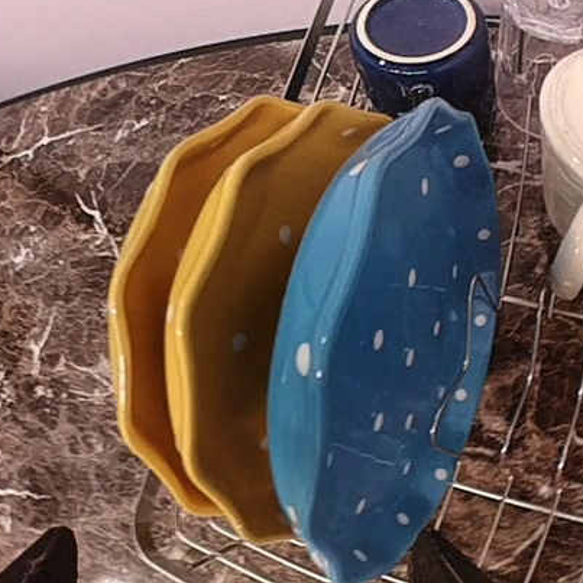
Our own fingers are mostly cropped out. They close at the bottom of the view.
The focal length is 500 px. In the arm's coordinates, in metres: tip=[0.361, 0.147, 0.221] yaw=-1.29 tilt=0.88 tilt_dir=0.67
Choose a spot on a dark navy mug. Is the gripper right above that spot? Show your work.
Dark navy mug: pixel (418, 38)
Where the gripper would land: (309, 535)
Error right in the picture ~ 0.062 m
Error up in the picture ~ 0.236 m
Picture right, in the arm's axes = (cos(yaw), sin(yaw)) = (cos(-1.29), sin(-1.29)) = (0.277, -0.961)
Picture up, in the arm's axes = (-sin(yaw), cos(yaw)) = (0.961, 0.277)
Move = error right * picture right + error up * picture up = 0.062 * (0.277, -0.961) + 0.236 * (0.961, 0.277) = (0.244, 0.006) m
Target = tip + move = (0.361, 0.147) + (0.244, 0.006) = (0.605, 0.153) m
Distance to move = sqrt(0.244**2 + 0.006**2) = 0.244 m
Lined up (within 0.02 m)? 0.244 >= 0.02, so no
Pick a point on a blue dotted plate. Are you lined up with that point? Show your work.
Blue dotted plate: pixel (366, 465)
Where the gripper would land: (309, 535)
Error right in the picture ~ 0.008 m
Error up in the picture ~ 0.022 m
Picture right, in the arm's axes = (cos(yaw), sin(yaw)) = (cos(-1.29), sin(-1.29)) = (0.277, -0.961)
Picture up, in the arm's axes = (-sin(yaw), cos(yaw)) = (0.961, 0.277)
Move = error right * picture right + error up * picture up = 0.008 * (0.277, -0.961) + 0.022 * (0.961, 0.277) = (0.023, -0.002) m
Target = tip + move = (0.361, 0.147) + (0.023, -0.002) = (0.384, 0.145) m
Distance to move = sqrt(0.023**2 + (-0.002)**2) = 0.023 m
Lined up (within 0.02 m)? 0.023 >= 0.02, so no
